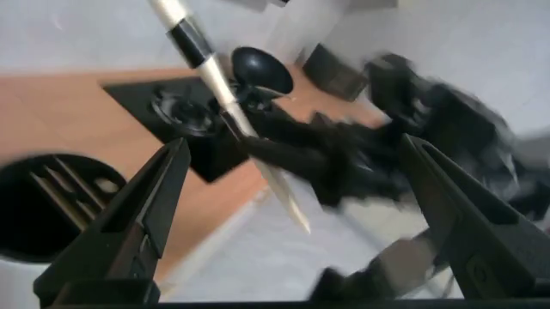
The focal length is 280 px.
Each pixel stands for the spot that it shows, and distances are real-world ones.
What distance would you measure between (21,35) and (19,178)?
52.1cm

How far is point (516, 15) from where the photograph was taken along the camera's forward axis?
1.314 meters

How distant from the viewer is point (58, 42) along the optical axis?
2.183ft

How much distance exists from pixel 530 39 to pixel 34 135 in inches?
75.13

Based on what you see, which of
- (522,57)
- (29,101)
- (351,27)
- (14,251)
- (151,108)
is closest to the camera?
(14,251)

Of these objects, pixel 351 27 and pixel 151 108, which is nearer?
pixel 151 108

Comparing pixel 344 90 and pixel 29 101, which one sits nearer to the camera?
pixel 29 101

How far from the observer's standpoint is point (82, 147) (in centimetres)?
56.1

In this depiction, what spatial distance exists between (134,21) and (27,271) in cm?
66.1

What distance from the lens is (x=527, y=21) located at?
4.267 feet

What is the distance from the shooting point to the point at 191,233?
590 mm

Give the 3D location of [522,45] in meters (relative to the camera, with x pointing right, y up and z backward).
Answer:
(1.179, 0.539, -1.341)

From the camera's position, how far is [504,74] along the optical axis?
142.0 centimetres

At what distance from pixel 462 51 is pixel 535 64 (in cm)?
31.2

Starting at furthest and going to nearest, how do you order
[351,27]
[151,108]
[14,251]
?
[351,27] → [151,108] → [14,251]

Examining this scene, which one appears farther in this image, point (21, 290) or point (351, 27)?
point (351, 27)

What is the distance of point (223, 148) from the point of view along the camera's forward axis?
0.860 meters

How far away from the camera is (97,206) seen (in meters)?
0.294

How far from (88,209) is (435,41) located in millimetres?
1800

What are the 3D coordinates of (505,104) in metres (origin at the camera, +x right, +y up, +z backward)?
(1.214, 0.288, -1.480)

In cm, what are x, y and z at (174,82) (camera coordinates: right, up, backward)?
(-33.6, 25.3, -93.8)

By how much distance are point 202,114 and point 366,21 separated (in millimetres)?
1273

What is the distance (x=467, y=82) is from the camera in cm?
155.6
